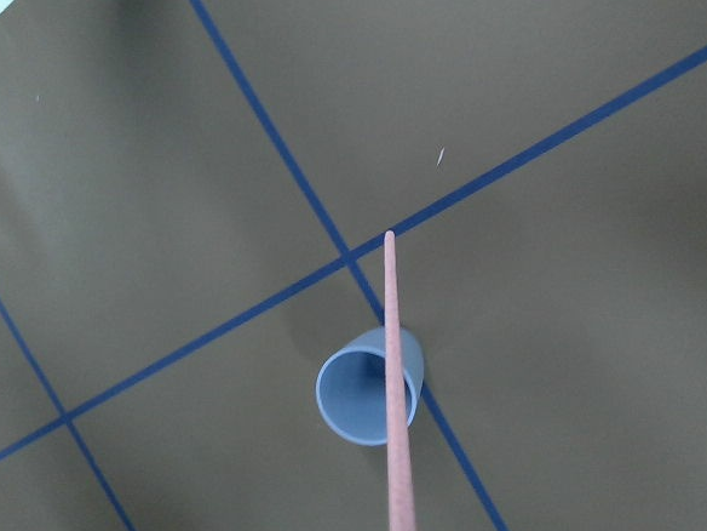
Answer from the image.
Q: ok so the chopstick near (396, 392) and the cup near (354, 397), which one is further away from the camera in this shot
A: cup
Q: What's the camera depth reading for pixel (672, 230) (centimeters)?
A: 44.1
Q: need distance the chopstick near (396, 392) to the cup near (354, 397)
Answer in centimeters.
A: 29.2
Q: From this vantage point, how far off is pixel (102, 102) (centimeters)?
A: 56.7
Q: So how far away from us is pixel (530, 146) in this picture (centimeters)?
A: 46.0
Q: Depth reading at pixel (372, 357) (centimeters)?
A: 52.5
